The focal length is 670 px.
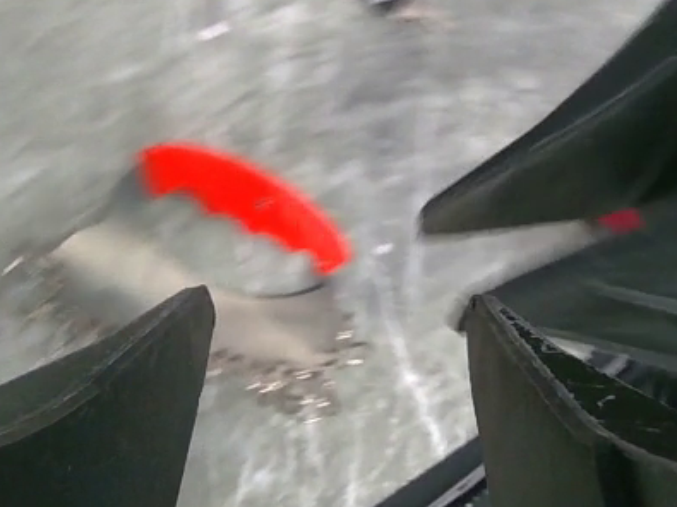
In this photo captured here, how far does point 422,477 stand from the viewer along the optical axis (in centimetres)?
39.3

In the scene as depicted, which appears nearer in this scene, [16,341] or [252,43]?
[16,341]

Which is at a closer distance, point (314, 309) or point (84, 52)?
point (84, 52)

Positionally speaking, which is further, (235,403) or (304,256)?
(304,256)

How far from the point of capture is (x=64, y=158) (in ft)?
0.851

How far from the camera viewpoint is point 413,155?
1.241 ft

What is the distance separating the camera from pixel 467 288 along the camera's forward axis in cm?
41.1

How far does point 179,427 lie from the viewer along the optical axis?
5.11 inches

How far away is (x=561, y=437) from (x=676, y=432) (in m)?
0.013

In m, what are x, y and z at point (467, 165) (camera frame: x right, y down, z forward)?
(0.079, -0.054, 0.408)

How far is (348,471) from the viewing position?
355 millimetres

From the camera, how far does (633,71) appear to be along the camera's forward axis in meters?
0.171

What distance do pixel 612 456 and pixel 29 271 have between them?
9.29 inches

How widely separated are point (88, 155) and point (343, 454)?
0.643 feet

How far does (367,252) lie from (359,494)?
0.421 feet

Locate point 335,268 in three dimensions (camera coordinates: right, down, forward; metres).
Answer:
(-0.001, 0.007, 0.344)

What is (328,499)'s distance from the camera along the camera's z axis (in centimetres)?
34.7

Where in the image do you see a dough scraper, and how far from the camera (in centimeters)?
(245, 202), 30.9 centimeters
